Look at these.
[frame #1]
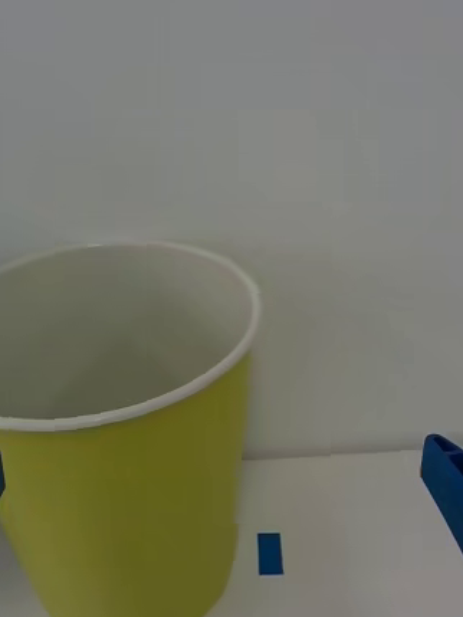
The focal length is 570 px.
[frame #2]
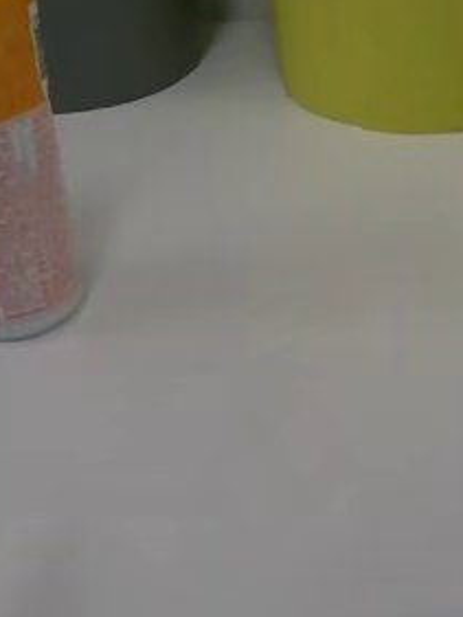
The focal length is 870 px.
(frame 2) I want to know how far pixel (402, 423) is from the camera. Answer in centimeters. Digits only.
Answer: 27.8
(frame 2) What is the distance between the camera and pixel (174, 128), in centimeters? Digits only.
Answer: 46.1
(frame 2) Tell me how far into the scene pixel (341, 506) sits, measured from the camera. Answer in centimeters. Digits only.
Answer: 25.2
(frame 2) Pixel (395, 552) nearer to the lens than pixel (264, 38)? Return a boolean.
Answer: True
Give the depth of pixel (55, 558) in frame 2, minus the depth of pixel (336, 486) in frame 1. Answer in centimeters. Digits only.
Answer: -27.6
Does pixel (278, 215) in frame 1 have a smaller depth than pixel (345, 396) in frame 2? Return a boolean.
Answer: False
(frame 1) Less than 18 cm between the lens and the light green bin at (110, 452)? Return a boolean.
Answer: False
